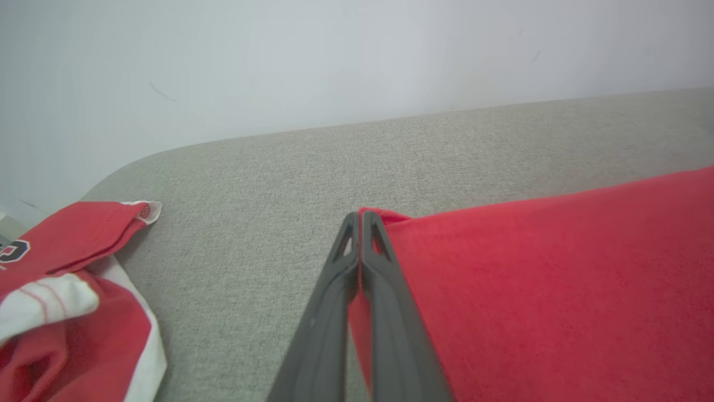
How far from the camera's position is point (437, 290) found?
0.14 metres

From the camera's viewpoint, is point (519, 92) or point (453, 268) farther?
point (519, 92)

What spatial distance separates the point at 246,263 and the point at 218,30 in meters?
0.35

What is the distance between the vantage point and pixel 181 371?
0.12 meters

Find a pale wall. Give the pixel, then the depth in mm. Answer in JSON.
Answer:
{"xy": [334, 67], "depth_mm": 384}

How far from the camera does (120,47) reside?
357 millimetres

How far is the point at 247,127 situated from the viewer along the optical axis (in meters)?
0.45

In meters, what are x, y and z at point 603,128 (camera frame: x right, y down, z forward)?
(0.211, -0.073, 0.223)

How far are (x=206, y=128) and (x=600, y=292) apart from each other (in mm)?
526

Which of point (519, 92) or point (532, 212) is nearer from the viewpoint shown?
point (532, 212)

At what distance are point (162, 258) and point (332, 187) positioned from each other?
0.400 ft

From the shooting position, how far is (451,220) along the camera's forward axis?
162mm

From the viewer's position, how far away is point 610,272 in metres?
0.14

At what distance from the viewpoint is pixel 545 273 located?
5.60 inches

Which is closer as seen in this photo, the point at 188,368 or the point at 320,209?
the point at 188,368

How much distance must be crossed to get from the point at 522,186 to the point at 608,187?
0.05 metres

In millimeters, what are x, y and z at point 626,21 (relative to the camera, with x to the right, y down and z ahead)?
(364, -261, 339)

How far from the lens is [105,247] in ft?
0.53
